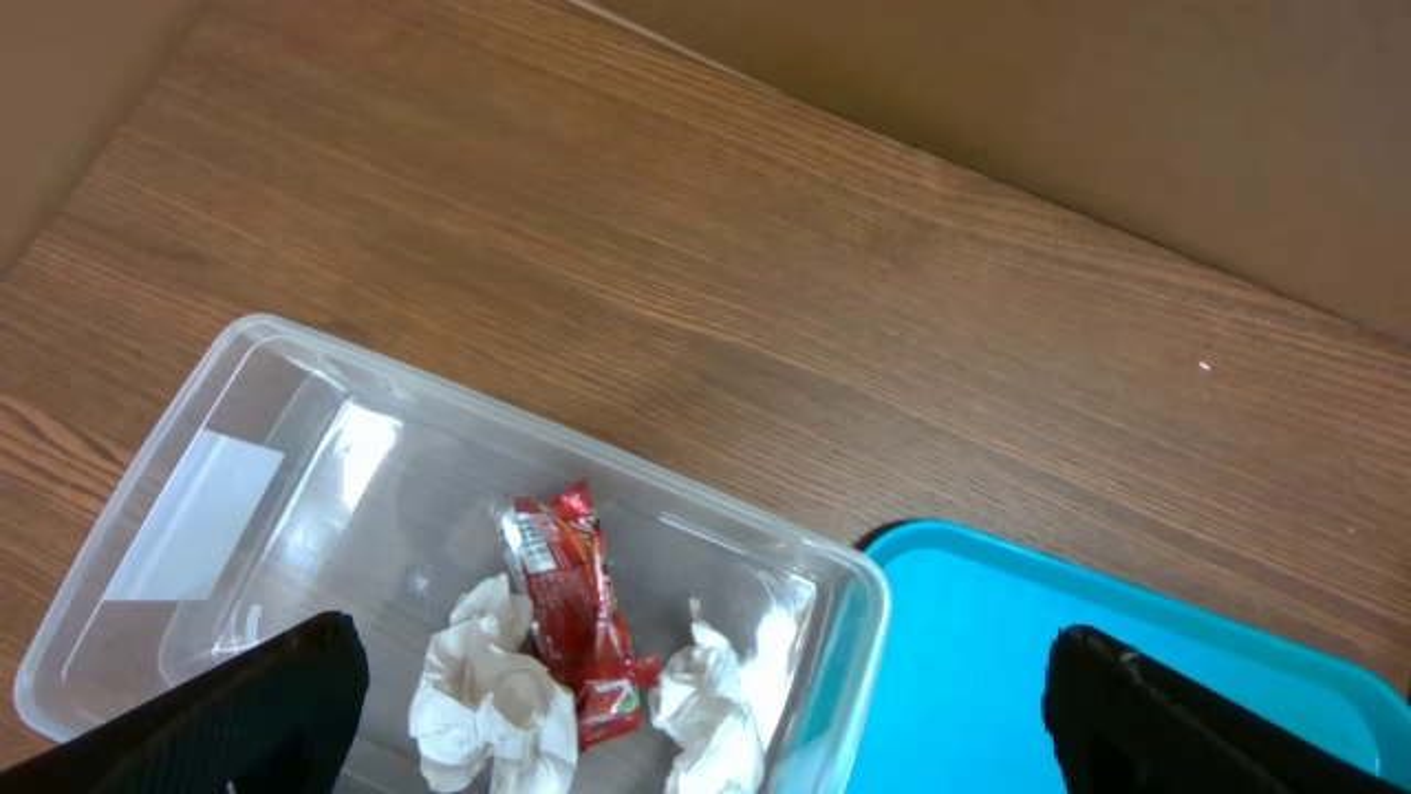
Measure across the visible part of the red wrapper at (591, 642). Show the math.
Physical span ~ 12.1 cm
Endpoints: (533, 502), (629, 732)
Span in the image = sqrt((629 - 533)**2 + (732 - 502)**2) = 249 px
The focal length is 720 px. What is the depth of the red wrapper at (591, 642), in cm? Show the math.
Depth = focal length * physical span / span in the image = 720 * 12.1 / 249 = 35.0 cm
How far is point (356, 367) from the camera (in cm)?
32.4
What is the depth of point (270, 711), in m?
0.07
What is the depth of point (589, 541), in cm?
34.3
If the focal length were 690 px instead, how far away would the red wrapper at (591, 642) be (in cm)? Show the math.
Depth = focal length * physical span / span in the image = 690 * 12.1 / 249 = 33.5 cm
